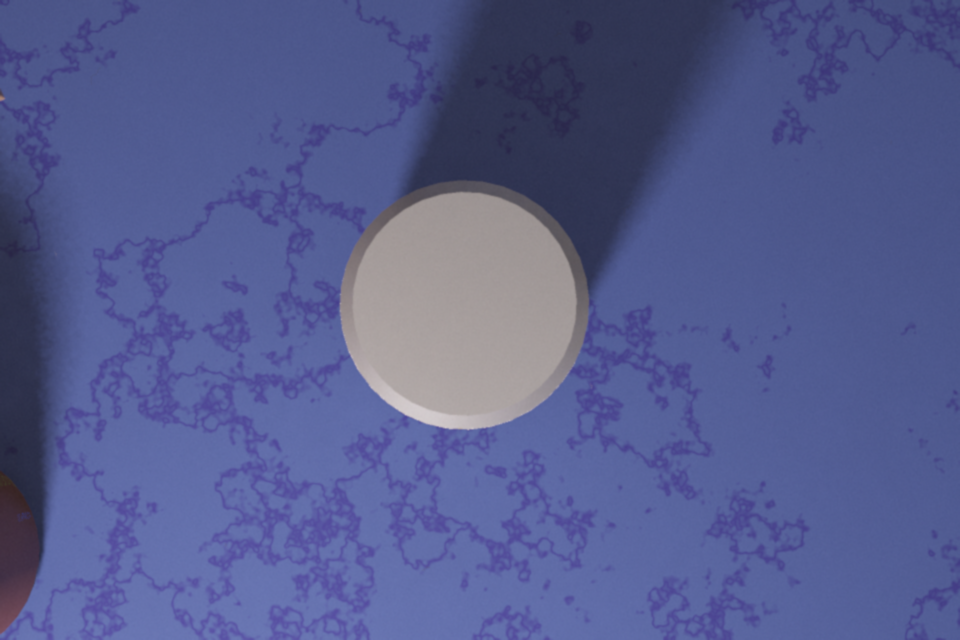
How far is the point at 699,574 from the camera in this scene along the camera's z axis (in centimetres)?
56.0

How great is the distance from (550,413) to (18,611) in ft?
0.66

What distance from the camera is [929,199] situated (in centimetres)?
56.6

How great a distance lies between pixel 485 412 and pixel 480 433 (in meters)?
0.11

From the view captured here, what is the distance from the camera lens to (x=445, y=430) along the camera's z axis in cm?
56.1

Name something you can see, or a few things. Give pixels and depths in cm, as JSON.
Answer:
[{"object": "can", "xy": [464, 304], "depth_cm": 45.2}]

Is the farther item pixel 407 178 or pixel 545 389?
pixel 407 178

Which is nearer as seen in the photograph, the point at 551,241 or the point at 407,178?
the point at 551,241

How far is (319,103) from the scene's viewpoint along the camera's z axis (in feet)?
1.85

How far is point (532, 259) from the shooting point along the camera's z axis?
45.3 centimetres

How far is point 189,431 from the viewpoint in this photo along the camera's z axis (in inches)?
22.03

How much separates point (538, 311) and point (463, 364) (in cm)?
2.7

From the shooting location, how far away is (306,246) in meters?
0.56

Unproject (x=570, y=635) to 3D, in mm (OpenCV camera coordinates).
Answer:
(33, 115, 558)

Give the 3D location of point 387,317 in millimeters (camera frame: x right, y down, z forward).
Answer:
(-27, -1, 452)

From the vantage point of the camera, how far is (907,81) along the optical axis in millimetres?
568

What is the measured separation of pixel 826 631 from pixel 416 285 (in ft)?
0.72
